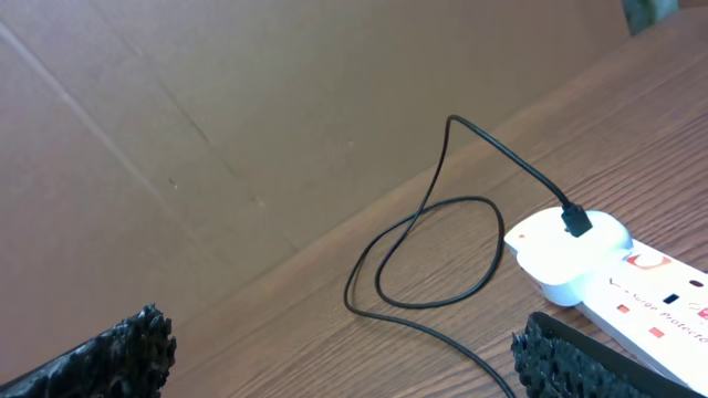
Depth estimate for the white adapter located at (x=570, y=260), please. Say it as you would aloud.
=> twenty-four centimetres
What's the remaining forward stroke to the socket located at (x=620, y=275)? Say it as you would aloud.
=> twelve centimetres
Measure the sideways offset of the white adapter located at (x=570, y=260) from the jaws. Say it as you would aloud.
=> fifteen centimetres to the right
